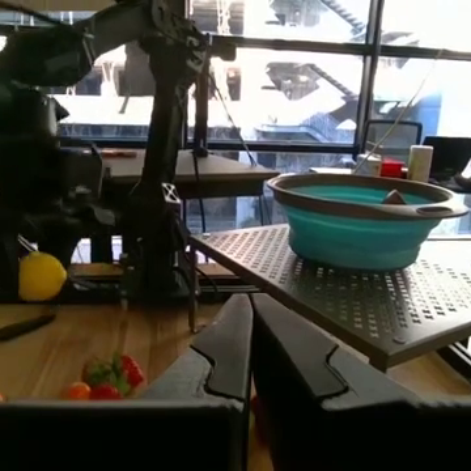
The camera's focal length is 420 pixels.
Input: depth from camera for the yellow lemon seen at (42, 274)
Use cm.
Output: About 37.9 centimetres.
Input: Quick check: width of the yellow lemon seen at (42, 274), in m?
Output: About 0.042 metres.
